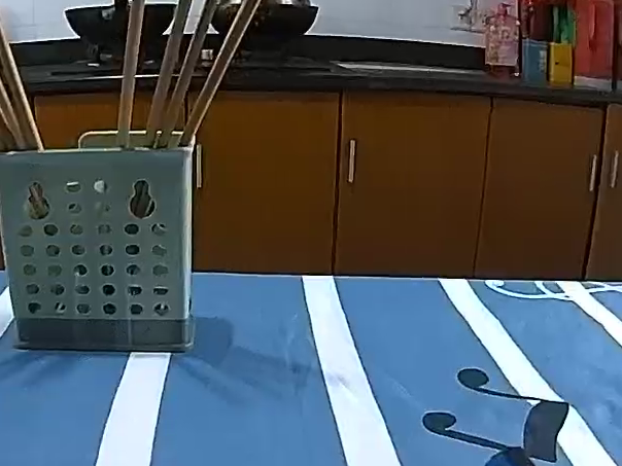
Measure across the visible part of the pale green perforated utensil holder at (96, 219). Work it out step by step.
Real size: about 12.8 cm
Opposite edges: (3, 243), (191, 241)
Size in the image = sqrt((191 - 3)^2 + (243 - 241)^2) = 188 px
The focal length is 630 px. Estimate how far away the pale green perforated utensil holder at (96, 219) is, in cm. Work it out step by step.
Depth = focal length * real size / size in the image = 630 * 12.8 / 188 = 42.9 cm
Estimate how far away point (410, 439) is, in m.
0.340
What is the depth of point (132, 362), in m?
0.424
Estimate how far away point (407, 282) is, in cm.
57.0
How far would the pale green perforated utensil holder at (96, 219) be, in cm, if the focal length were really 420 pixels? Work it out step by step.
Depth = focal length * real size / size in the image = 420 * 12.8 / 188 = 28.6 cm
